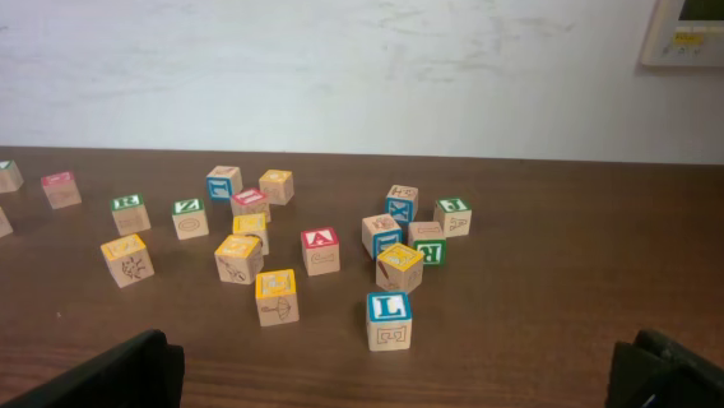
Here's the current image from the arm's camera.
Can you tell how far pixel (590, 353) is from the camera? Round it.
30 centimeters
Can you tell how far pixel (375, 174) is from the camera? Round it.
57 centimeters
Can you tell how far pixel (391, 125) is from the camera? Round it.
61 centimeters
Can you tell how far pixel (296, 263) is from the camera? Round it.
40 centimeters
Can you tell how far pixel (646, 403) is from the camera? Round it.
8 centimeters
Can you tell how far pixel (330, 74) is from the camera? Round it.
58 centimeters
